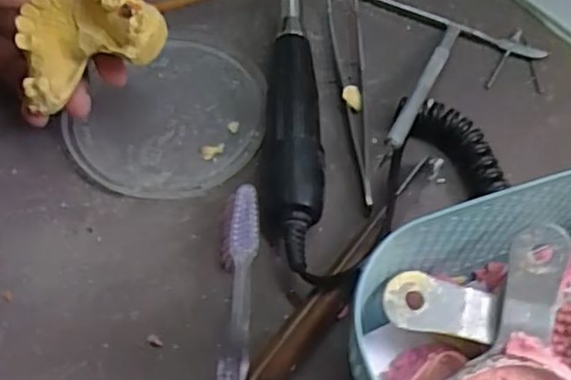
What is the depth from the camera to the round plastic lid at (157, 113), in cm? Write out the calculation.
Opposite edges: (60, 119), (264, 119)
True size parallel to the image plane ~ 10.5 cm
Apparent size = 264 - 60 = 204 px
Focal length ~ 640 px
Depth = focal length * true size / apparent size = 640 * 10.5 / 204 = 32.9 cm
